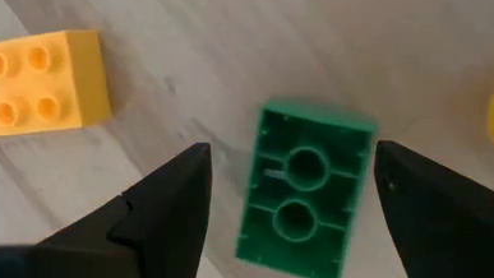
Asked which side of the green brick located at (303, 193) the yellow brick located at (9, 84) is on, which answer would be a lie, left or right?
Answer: right
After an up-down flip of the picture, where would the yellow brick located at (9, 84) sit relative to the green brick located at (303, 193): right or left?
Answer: left
